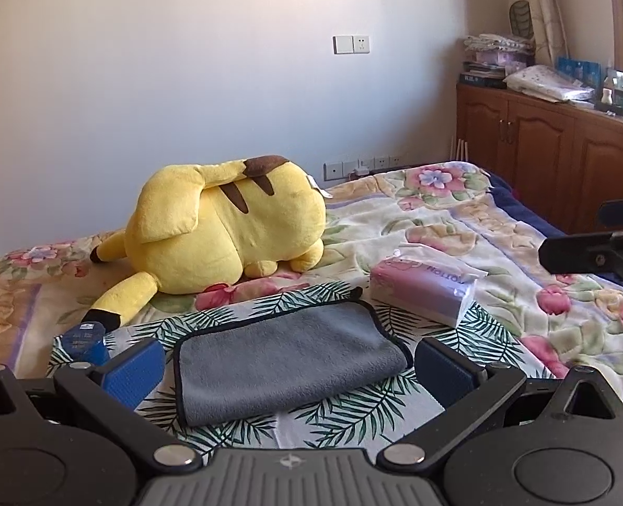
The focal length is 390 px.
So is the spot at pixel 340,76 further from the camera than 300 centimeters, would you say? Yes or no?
No
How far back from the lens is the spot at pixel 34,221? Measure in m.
Depth: 1.498 meters.
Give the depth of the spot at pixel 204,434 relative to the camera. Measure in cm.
Roughly 39.9 centimeters.
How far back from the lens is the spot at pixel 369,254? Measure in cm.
Approximately 79.0 centimeters.
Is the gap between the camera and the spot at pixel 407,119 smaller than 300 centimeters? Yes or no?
Yes
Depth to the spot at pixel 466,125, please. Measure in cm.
The depth is 182.7 centimeters.
